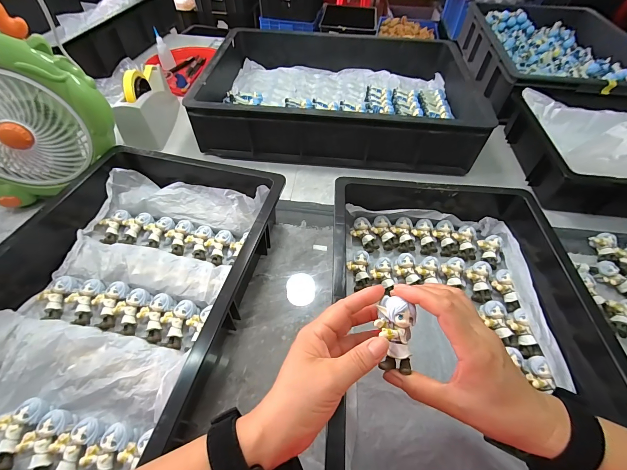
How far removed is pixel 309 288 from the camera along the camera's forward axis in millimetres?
438

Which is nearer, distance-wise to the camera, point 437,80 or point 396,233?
point 396,233

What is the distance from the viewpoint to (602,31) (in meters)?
0.757

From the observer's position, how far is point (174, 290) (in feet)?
1.304

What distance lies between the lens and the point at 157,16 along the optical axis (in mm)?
949

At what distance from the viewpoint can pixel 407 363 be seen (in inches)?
9.90

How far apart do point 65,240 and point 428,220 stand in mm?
582

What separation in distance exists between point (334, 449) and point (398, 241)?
31.5 centimetres

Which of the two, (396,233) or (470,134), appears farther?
(470,134)

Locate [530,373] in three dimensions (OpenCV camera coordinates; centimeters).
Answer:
(26.3, 16.7, 35.2)

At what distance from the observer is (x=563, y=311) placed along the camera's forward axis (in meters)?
0.395

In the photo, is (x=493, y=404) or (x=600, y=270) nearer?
(x=493, y=404)

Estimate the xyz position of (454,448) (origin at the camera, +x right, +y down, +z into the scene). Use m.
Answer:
(0.153, 0.232, 0.315)

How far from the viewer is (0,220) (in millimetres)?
505

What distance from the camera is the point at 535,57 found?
30.88 inches

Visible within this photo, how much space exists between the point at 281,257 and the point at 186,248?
15.0 cm

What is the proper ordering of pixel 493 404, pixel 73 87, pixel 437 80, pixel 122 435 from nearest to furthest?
1. pixel 493 404
2. pixel 122 435
3. pixel 73 87
4. pixel 437 80

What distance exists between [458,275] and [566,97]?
52.9cm

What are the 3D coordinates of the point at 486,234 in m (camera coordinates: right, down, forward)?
(0.293, -0.001, 0.491)

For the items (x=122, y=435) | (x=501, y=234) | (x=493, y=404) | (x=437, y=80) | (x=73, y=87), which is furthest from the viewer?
(x=437, y=80)

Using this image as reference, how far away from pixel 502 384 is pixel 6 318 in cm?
54.1

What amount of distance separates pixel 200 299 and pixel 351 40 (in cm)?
73.7

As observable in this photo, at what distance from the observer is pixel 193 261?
1.382ft
